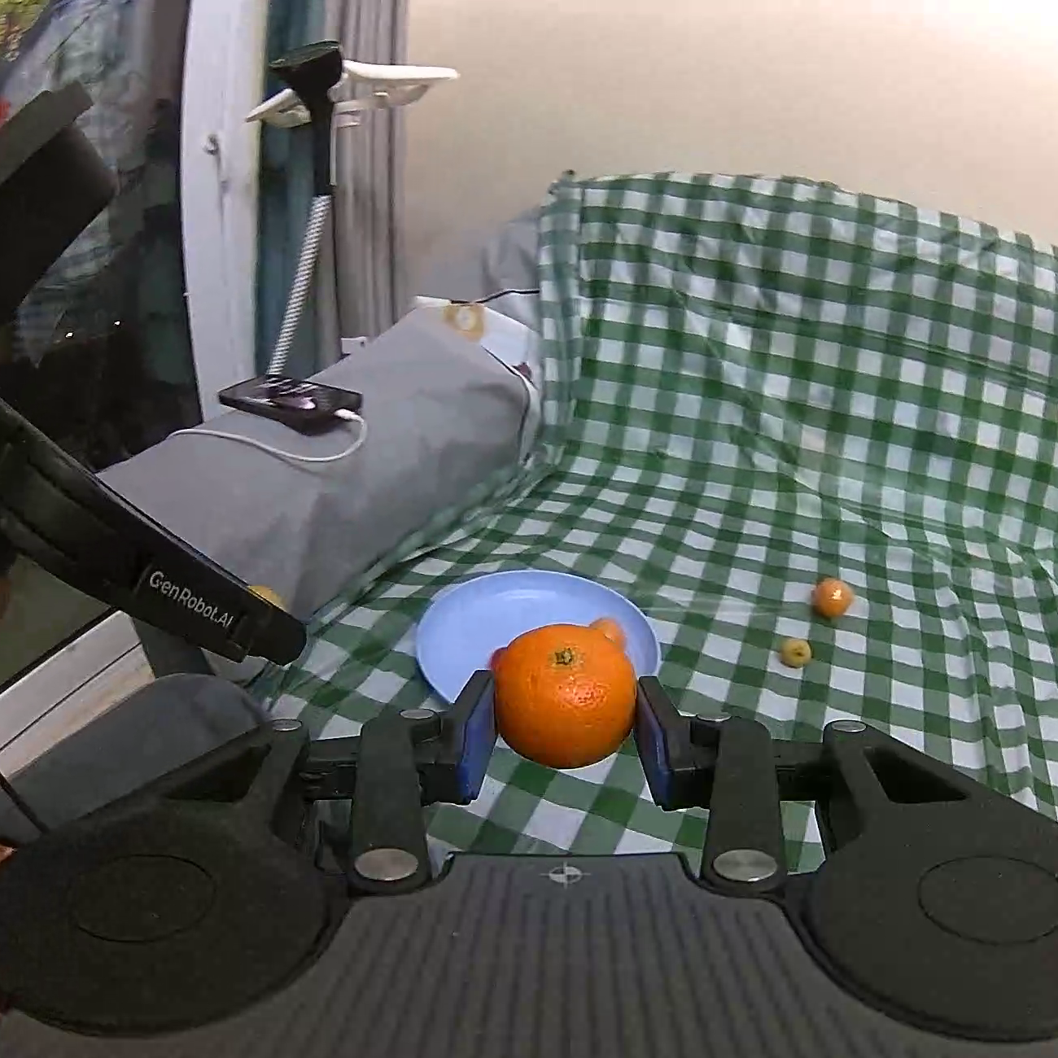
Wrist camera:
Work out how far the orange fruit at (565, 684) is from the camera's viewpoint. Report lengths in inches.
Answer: approximately 4.9 inches
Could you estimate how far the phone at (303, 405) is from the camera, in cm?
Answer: approximately 51.6 centimeters
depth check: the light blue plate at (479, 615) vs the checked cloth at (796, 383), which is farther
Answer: the checked cloth
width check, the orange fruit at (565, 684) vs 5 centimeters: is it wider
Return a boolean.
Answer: false
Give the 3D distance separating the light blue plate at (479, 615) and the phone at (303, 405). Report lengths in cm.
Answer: approximately 25.4 centimeters
